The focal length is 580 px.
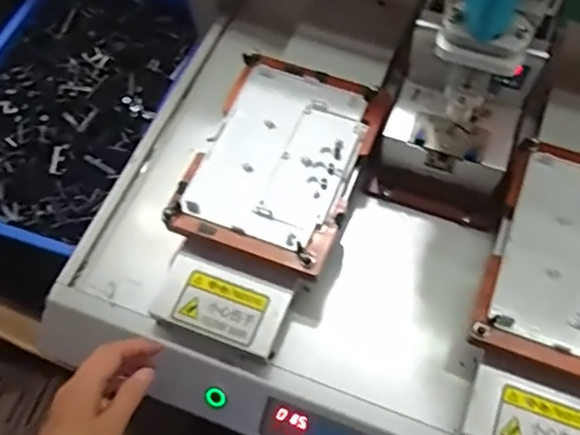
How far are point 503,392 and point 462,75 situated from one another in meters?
0.28

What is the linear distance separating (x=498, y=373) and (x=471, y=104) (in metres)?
0.24

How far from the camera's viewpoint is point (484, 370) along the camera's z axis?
0.51m

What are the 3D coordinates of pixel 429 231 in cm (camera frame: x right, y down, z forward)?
(14.8, 1.5, 60.9)

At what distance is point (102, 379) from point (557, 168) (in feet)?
1.50

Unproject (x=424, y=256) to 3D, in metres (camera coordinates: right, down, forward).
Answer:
(0.142, 0.041, 0.608)

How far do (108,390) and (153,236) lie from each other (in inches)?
6.47

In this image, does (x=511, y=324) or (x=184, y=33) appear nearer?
(x=511, y=324)

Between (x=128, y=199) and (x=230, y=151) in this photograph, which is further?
(x=128, y=199)

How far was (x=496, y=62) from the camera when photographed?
0.41 meters

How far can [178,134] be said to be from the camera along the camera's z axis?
26.60 inches

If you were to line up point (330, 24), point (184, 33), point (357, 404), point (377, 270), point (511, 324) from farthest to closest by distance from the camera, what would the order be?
point (184, 33) > point (330, 24) > point (377, 270) > point (357, 404) > point (511, 324)

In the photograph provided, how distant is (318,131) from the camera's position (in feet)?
1.93

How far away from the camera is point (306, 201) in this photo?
55.6cm

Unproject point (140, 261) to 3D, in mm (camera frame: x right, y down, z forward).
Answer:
(-154, 45, 606)

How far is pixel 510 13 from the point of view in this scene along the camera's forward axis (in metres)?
0.40

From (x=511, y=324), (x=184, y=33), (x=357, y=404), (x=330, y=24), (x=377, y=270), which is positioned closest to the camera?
(x=511, y=324)

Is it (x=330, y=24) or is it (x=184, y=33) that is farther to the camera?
(x=184, y=33)

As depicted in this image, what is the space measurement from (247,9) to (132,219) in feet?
1.06

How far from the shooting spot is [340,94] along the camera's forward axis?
1.983 ft

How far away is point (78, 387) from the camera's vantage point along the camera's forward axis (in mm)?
489

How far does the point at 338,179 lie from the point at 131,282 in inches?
9.18

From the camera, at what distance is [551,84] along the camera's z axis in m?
0.64
